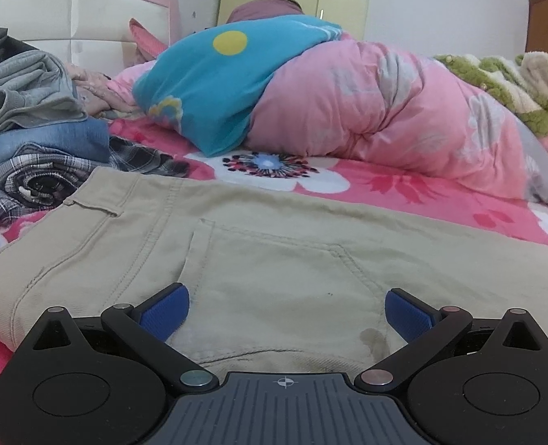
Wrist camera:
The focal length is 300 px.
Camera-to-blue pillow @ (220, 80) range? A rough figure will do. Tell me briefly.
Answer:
Its depth is about 0.43 m.
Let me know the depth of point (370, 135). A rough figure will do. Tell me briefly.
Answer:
Roughly 0.47 m.
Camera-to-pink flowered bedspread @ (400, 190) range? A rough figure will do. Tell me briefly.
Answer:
Roughly 0.43 m.
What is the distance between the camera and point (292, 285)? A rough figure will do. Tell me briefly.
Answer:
It's roughly 0.18 m from the lens.
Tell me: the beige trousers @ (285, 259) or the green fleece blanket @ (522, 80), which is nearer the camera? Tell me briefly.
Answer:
It looks like the beige trousers is nearer.
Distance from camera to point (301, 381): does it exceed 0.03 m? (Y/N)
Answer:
Y
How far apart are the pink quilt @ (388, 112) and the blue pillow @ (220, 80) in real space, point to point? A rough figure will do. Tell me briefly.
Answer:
Approximately 0.27 m.
